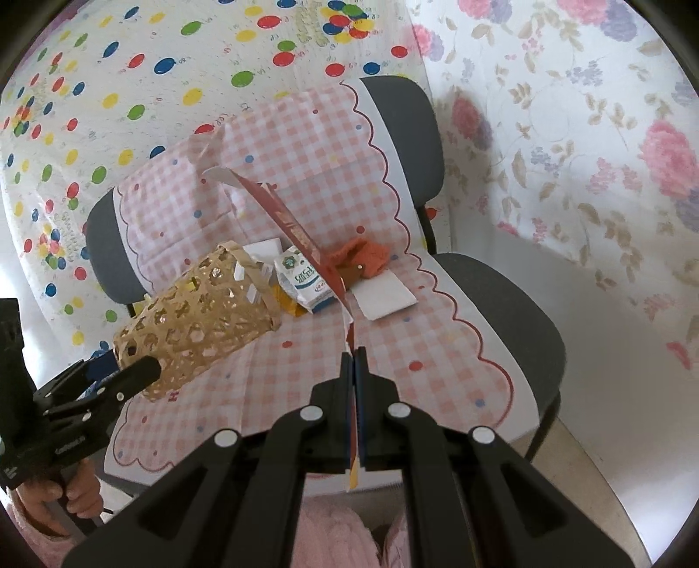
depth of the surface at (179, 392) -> 31.9 cm
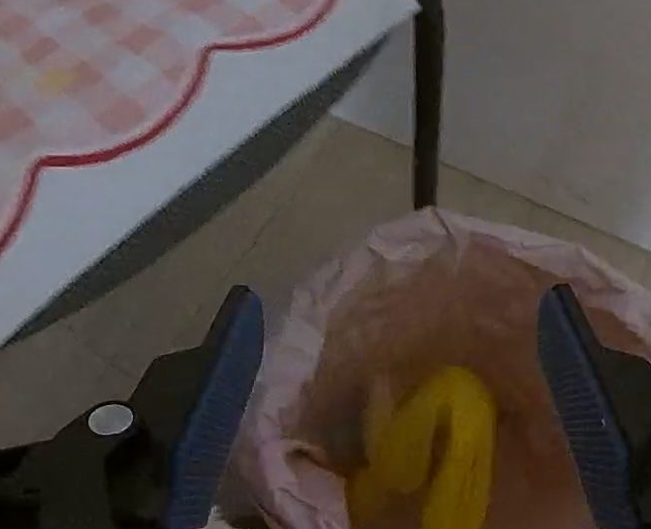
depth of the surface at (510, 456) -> 47.2 cm
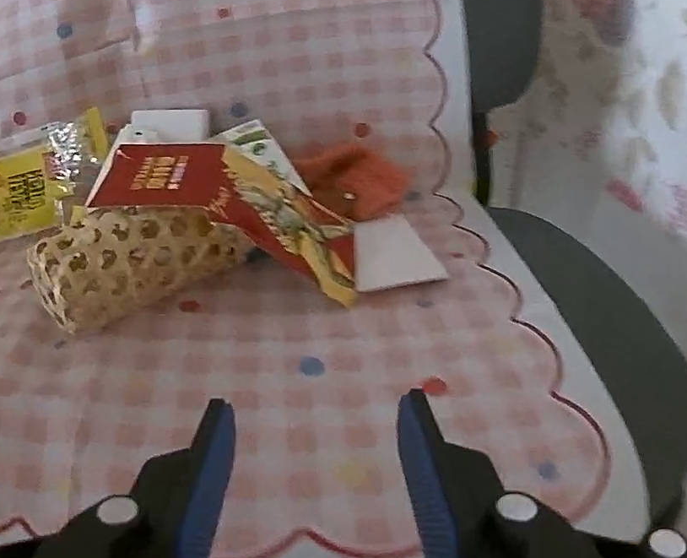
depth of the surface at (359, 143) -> 49.2 cm
